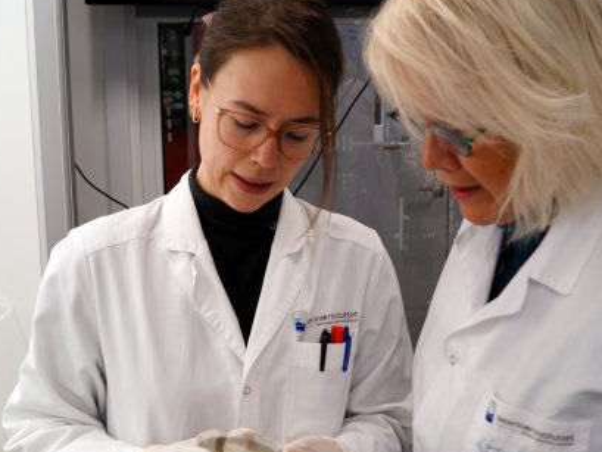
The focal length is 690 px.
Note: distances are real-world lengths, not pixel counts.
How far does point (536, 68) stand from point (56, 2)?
4.35 ft

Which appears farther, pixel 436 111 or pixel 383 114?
pixel 383 114

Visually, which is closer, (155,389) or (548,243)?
(548,243)

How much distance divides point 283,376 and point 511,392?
389mm

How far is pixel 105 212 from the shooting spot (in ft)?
7.97

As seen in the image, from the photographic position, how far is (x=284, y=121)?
1.08m

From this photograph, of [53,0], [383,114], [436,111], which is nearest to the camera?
[436,111]

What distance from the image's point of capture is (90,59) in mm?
2286

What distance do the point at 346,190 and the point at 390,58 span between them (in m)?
1.52

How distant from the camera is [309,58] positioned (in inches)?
42.0

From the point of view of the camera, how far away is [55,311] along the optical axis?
111 cm

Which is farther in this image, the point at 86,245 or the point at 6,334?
the point at 6,334

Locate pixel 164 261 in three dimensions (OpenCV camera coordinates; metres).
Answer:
(-0.22, 0.06, 1.16)

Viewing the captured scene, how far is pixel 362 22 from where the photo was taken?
7.73 feet

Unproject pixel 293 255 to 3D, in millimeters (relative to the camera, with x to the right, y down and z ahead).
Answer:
(-11, 51, 1197)

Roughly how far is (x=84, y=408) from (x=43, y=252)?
762 millimetres

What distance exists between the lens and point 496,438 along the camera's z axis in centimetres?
91

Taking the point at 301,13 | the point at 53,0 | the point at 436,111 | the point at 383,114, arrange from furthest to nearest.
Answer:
the point at 383,114 > the point at 53,0 > the point at 301,13 > the point at 436,111

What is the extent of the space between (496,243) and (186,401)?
0.55 m

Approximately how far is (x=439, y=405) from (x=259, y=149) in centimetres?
48

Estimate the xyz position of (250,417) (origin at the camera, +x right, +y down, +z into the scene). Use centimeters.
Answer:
(-8, 31, 111)

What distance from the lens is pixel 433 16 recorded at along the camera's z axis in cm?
82

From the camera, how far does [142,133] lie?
7.90ft
